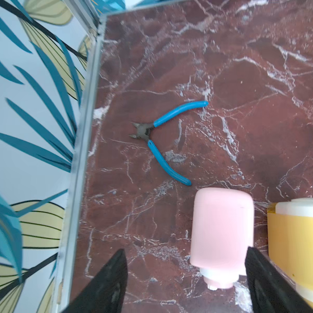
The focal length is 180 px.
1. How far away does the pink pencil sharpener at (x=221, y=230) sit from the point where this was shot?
Depth: 14.2 cm.
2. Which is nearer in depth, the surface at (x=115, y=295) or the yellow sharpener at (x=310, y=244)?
Pretty sure it's the surface at (x=115, y=295).
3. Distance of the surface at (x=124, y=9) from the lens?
Around 37.9 cm.
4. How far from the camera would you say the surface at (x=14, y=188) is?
27.2 cm, roughly.
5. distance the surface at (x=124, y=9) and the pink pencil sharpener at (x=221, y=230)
Just about 43.4 cm.
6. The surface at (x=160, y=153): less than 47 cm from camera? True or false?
True
